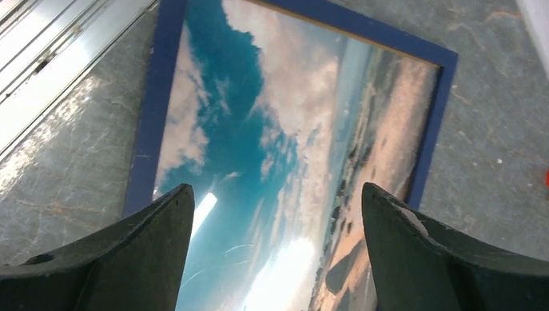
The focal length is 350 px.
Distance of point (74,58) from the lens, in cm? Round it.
Estimated at 27 centimeters.
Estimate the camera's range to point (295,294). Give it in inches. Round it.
Estimated at 16 inches.
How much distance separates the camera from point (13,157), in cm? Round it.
Point (13,157) sits about 26 centimeters away.
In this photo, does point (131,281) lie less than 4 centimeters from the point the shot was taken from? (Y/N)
N
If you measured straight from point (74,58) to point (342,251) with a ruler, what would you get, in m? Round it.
They're about 0.33 meters apart.
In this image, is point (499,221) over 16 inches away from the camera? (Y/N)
Y
